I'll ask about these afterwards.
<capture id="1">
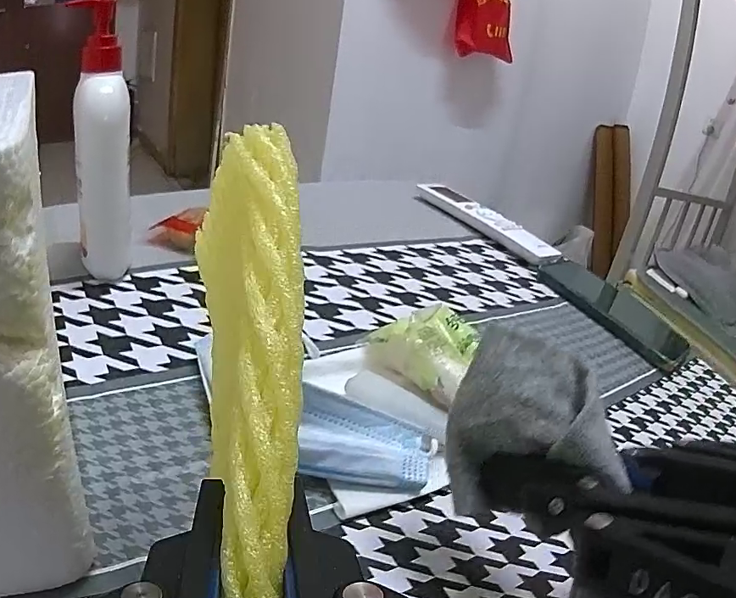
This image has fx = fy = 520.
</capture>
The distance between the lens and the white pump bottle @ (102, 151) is 29.0 cm.
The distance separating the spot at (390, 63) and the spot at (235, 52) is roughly 75.9 cm.
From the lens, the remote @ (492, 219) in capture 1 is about 56.3 cm away.
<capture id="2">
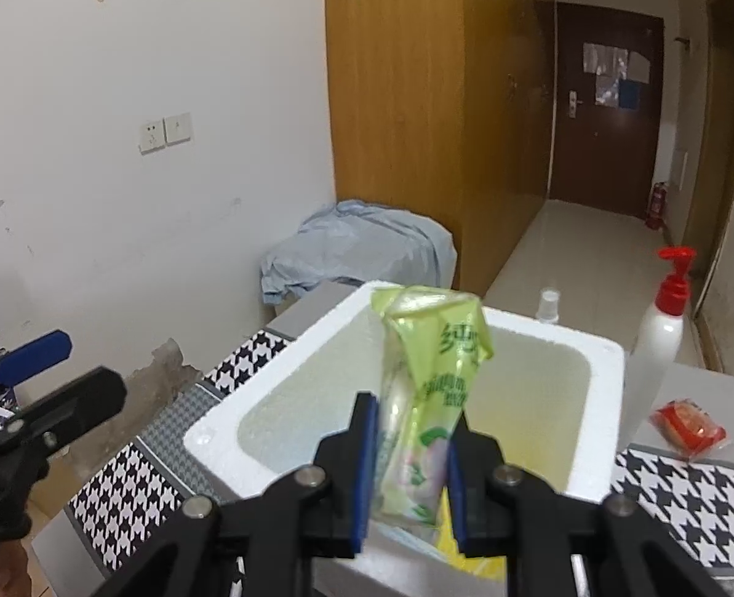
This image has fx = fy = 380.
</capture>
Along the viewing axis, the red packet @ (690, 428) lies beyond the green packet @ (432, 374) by 15.1 cm.
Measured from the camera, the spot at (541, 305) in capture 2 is 30.7 cm away.
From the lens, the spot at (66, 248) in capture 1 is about 36.3 cm away.
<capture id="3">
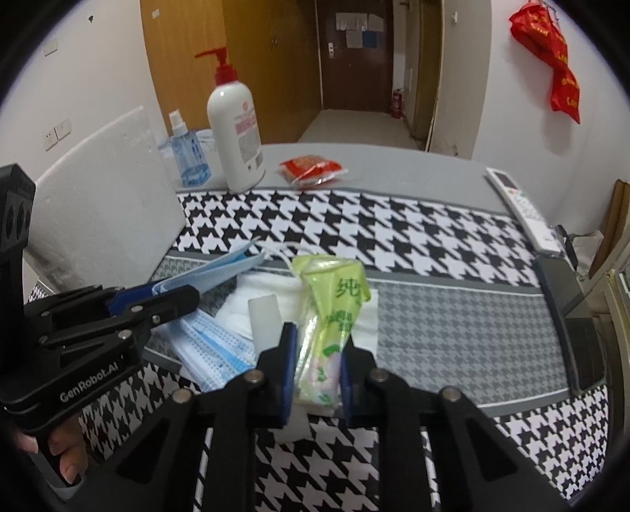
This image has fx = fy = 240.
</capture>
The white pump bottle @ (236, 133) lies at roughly 24.0 cm from the camera.
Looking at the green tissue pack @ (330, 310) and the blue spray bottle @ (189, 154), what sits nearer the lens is the green tissue pack.
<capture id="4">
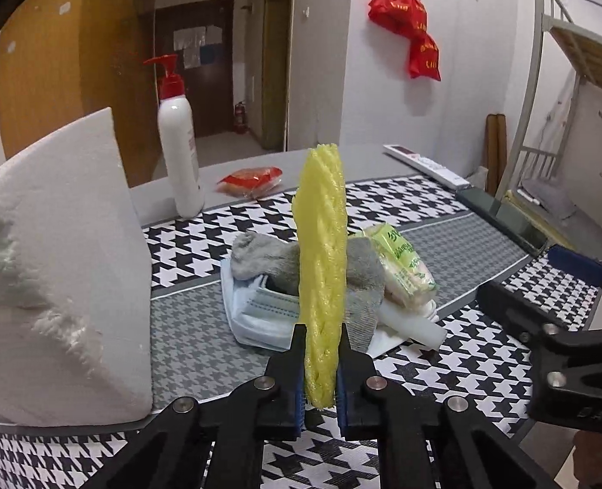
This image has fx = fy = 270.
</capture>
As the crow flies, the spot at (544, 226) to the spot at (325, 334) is 144.9 cm.
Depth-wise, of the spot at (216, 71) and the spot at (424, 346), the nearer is the spot at (424, 346).
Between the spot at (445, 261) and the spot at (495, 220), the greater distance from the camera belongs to the spot at (495, 220).
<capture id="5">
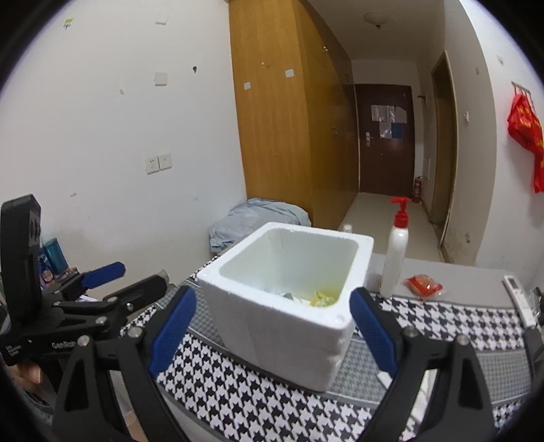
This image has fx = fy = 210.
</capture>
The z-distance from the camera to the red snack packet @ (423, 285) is 33.9 cm.
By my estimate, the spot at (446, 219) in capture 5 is 152.4 cm from the camera.
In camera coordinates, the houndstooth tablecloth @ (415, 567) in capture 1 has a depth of 19.9 cm.
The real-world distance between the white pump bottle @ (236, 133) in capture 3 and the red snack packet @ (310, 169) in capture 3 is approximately 10.2 cm.
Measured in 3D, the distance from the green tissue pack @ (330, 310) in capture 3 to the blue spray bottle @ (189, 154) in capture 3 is 33.9 cm.
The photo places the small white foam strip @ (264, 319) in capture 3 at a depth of 15.6 cm.
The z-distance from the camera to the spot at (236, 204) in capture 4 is 33.0 cm.
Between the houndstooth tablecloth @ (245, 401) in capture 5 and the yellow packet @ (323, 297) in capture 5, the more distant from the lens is the yellow packet.
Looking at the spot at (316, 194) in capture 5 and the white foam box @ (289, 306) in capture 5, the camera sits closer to the white foam box @ (289, 306) in capture 5.
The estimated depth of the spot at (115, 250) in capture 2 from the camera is 87.4 cm.
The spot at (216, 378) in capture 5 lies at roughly 25.1 cm from the camera.
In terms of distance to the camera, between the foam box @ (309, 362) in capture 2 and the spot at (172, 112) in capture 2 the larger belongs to the spot at (172, 112) in capture 2.
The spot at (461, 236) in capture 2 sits 141.2 cm from the camera.
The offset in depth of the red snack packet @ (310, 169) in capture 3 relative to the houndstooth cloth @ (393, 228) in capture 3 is 4.2 cm.
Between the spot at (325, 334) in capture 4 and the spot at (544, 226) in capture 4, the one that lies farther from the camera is the spot at (544, 226) in capture 4.
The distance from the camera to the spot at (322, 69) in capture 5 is 139.6 cm.
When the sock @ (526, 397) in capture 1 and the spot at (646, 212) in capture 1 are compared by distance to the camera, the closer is the sock @ (526, 397) in capture 1.
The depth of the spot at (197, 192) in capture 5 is 129.2 cm.
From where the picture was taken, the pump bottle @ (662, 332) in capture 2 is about 22.3 cm away.
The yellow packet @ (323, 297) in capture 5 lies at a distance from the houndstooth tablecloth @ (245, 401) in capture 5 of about 20.1 cm.
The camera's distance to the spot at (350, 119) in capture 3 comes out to 275.0 cm.
